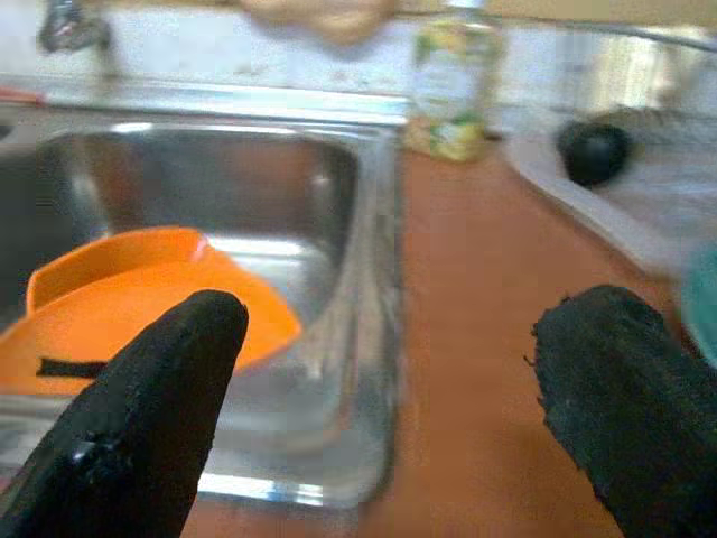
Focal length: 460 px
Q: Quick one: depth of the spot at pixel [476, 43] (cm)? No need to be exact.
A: Approx. 38 centimetres.
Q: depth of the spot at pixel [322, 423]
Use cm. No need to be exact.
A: Approx. 17 centimetres.
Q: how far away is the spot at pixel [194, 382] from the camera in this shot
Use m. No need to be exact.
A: Approx. 0.08 metres.
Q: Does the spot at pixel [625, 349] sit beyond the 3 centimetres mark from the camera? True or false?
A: True.
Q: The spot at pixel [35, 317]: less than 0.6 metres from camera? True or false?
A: True.
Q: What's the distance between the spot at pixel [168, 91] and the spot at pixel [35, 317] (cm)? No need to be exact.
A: Approx. 32 centimetres.
